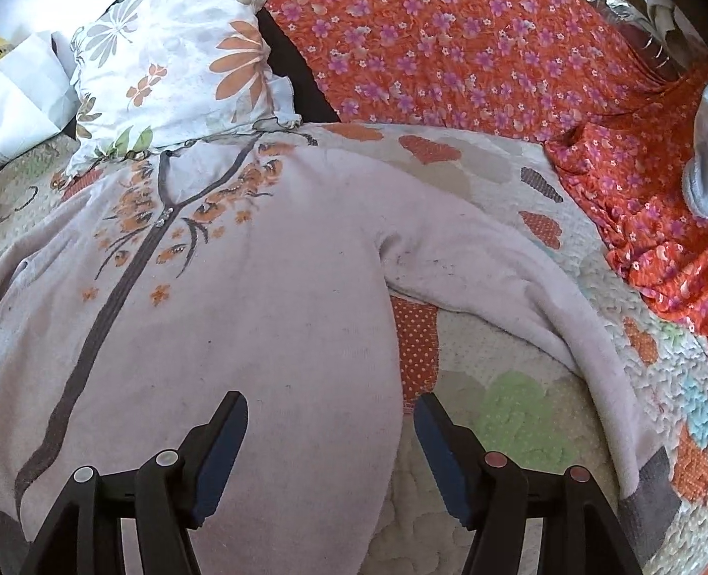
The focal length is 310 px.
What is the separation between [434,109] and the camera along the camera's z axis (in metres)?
0.47

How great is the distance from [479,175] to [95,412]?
0.44 metres

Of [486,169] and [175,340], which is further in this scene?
[486,169]

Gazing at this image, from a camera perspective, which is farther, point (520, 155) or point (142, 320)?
point (520, 155)

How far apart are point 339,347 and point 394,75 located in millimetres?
472

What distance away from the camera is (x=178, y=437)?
0.13 metres

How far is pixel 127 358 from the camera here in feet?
0.51

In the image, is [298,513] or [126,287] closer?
[298,513]

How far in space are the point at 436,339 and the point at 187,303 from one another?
6.69 inches

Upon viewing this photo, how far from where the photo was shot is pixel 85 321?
0.17 meters

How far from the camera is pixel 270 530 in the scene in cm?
10.8

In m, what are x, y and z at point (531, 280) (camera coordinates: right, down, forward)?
(0.157, -0.009, 0.242)

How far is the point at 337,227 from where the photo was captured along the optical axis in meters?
0.24

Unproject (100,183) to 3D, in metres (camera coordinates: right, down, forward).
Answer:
(-0.376, -0.170, 0.332)

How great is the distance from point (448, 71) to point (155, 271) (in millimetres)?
511

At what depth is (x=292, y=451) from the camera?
134 millimetres

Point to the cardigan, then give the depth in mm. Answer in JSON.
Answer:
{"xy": [245, 291], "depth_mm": 198}

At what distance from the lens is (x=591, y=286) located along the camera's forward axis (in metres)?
0.25
